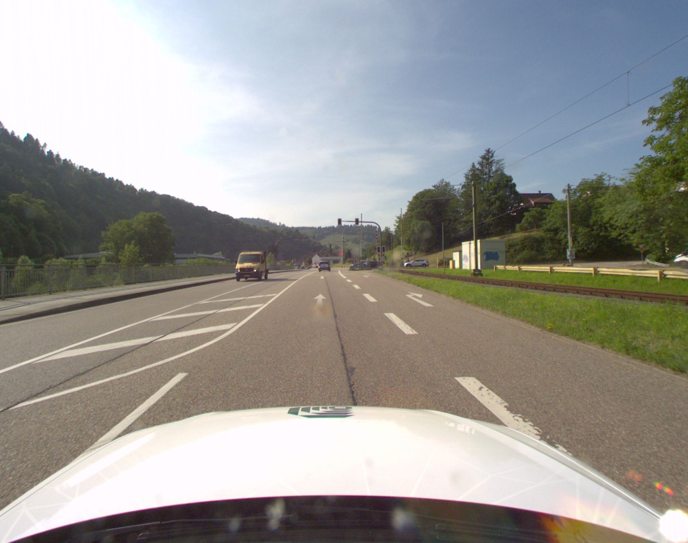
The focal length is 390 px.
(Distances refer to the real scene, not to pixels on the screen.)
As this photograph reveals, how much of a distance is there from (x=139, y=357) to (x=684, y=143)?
79.6 ft

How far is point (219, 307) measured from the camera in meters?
12.3

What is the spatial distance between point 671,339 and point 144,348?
7796mm

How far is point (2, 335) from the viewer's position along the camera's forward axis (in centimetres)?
756

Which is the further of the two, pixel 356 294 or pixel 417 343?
pixel 356 294

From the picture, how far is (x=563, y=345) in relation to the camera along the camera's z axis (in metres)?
6.72

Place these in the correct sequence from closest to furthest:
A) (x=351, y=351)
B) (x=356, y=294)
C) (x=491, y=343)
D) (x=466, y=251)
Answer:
(x=351, y=351) < (x=491, y=343) < (x=356, y=294) < (x=466, y=251)

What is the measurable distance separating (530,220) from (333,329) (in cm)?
8137

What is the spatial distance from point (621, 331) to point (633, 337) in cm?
26

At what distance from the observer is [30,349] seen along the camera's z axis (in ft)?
21.1

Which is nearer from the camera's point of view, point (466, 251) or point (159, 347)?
point (159, 347)

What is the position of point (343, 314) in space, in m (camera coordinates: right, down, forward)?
(-0.06, 1.13, 10.65)

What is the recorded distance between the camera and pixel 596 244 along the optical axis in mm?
70833

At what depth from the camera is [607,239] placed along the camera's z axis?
6936 cm

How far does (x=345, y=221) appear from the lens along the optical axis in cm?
4613

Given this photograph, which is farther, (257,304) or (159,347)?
(257,304)

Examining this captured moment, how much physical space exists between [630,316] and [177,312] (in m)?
10.4

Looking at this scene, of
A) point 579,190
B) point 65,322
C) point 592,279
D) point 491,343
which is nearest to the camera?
point 491,343

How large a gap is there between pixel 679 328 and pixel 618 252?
76.8 meters

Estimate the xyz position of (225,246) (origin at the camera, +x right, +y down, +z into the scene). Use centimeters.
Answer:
(-1391, -291, 4452)

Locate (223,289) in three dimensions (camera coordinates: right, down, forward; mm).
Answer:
(-6358, 923, 20075)

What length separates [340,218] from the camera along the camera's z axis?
150ft

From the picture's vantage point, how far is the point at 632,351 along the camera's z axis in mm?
5669
